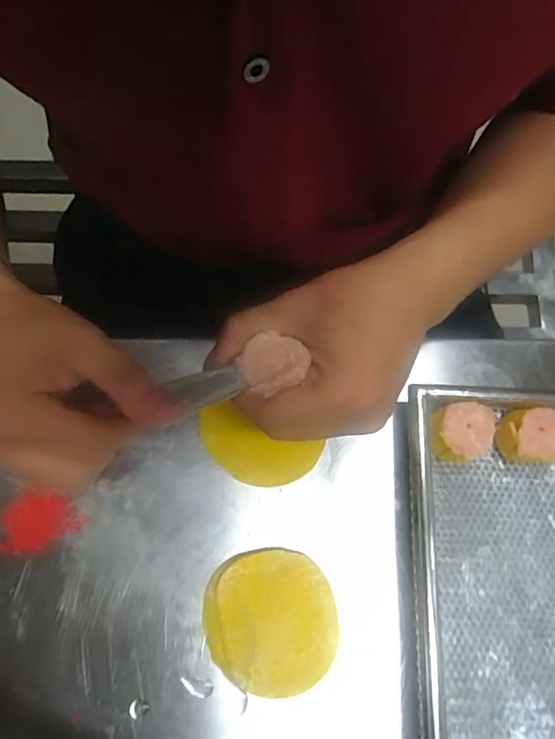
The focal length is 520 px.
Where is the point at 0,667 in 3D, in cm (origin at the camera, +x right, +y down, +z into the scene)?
(-16.9, 18.2, 31.6)

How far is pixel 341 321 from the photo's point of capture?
244 millimetres

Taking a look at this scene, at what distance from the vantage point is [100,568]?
13.07 inches

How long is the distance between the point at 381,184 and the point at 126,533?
0.936 ft

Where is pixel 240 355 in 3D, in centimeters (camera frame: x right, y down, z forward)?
(-1.8, -0.7, 26.0)

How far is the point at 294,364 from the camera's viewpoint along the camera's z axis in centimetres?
24.7

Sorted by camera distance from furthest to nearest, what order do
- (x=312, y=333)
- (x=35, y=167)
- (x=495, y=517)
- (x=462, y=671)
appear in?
1. (x=35, y=167)
2. (x=495, y=517)
3. (x=462, y=671)
4. (x=312, y=333)

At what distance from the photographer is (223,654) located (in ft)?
1.006

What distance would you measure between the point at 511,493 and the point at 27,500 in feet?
1.040

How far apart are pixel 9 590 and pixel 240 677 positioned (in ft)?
0.513

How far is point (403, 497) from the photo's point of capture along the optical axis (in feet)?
1.167

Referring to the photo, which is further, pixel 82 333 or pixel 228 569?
pixel 228 569

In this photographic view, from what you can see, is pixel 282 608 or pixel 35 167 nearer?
pixel 282 608

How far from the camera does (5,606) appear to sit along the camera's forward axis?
326 mm

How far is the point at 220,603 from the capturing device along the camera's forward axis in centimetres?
31.4

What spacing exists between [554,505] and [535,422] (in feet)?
0.196

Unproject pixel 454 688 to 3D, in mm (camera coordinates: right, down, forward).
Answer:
(101, 182, 294)

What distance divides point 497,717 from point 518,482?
135mm

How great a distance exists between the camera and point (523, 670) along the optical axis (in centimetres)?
30.4

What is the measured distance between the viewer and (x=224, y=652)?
1.006 feet

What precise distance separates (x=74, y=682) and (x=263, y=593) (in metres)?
0.126

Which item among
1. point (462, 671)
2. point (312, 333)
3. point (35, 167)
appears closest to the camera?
point (312, 333)

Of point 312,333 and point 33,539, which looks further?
point 33,539
